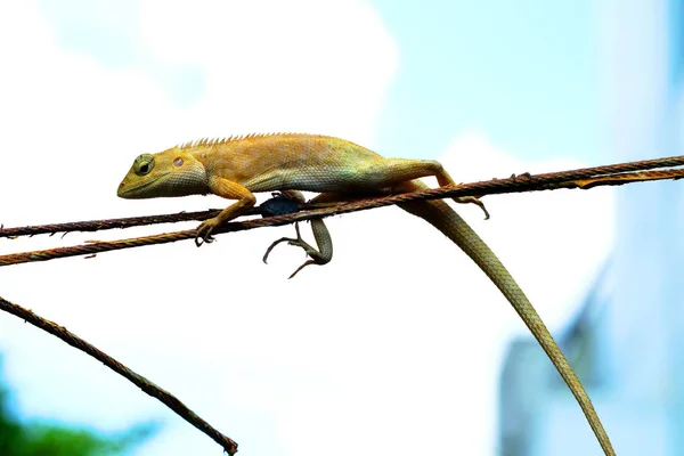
**Question:** Tell me how far it is between the lizard body at pixel (333, 185) and pixel (652, 171). In centimeters, please.
**Answer:** around 9.7 cm

**Question:** I want to know how far the lizard body at pixel (333, 185) is from the camera. In centimeters, please.
**Answer:** around 34.1 cm

**Question:** For this photo, is pixel (345, 171) or pixel (652, 171) closer to the camera?
**Answer:** pixel (652, 171)

**Question:** depth of pixel (180, 186)
In centimeters, please.
**Answer:** around 34.7 cm

**Question:** i need the depth for pixel (288, 181)
In centimeters, please.
**Answer:** around 34.3 cm

